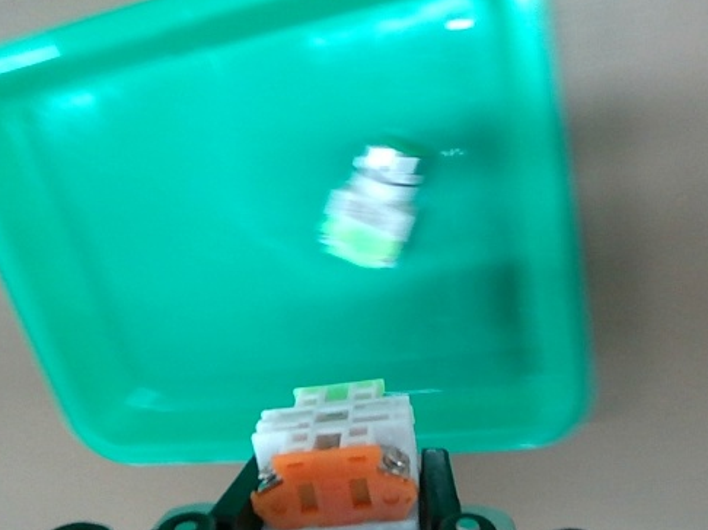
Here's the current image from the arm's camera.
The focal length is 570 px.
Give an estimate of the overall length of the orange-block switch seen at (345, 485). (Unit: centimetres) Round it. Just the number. 4
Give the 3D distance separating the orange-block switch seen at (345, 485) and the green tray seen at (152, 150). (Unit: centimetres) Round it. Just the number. 26
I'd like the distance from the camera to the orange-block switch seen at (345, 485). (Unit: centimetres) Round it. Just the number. 12
